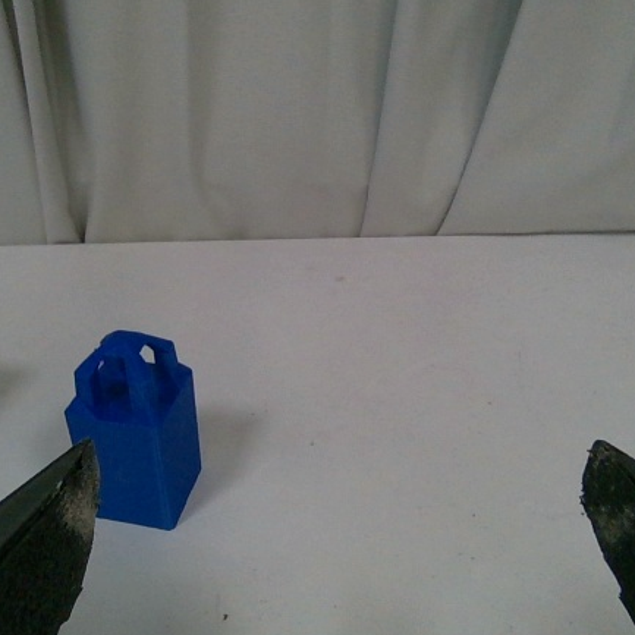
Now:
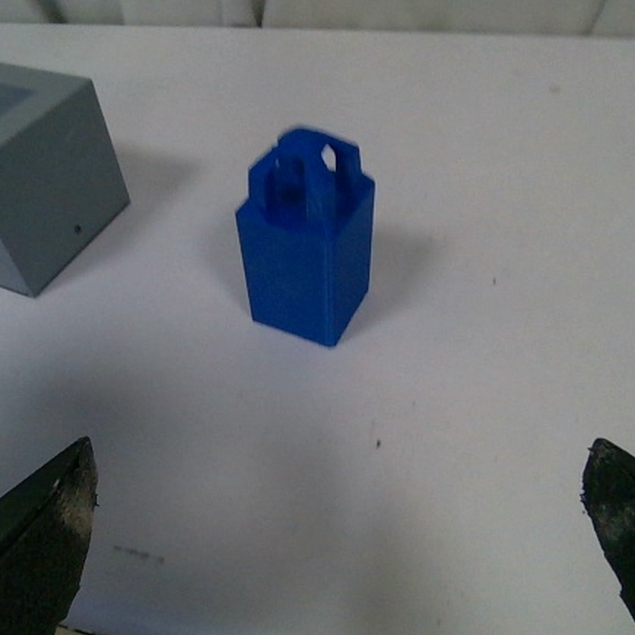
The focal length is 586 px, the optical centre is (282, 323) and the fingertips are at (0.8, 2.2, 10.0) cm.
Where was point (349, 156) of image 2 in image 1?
[166, 350]
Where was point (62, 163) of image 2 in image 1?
out of view
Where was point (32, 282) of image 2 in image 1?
out of view
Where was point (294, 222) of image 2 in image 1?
[121, 414]
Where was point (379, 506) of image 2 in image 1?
out of view
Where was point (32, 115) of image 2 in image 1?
out of view
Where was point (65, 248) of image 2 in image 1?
out of view
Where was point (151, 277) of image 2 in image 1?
out of view
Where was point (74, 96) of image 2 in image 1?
out of view
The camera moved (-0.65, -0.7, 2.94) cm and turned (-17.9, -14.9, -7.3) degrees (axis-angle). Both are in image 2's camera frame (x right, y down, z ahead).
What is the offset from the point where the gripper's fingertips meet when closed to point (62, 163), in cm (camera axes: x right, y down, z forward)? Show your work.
Same point in image 1: out of view, so can't triangulate
Depth by eye ≈ 30.4 cm
Right of the camera = (x - centre x) * depth / focal length = (62 - 282) * 30.4 / 586 = -11.4 cm
Down from the camera = (y - centre y) * depth / focal length = (163 - 323) * 30.4 / 586 = -8.3 cm
Offset = (right, down, depth) - fingertips = (-11.4, -8.3, 30.4) - (0.8, 2.2, 10.0) = (-12.2, -10.5, 20.4) cm
Is that point where the fingertips would close? no
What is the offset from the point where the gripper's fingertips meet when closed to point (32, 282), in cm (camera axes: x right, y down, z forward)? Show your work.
Same point in image 1: out of view, so can't triangulate
Depth by eye ≈ 31.3 cm
Right of the camera = (x - centre x) * depth / focal length = (32 - 282) * 31.3 / 586 = -13.4 cm
Down from the camera = (y - centre y) * depth / focal length = (282 - 323) * 31.3 / 586 = -2.2 cm
Offset = (right, down, depth) - fingertips = (-13.4, -2.2, 31.3) - (0.8, 2.2, 10.0) = (-14.2, -4.4, 21.3) cm
Is that point where the fingertips would close? no
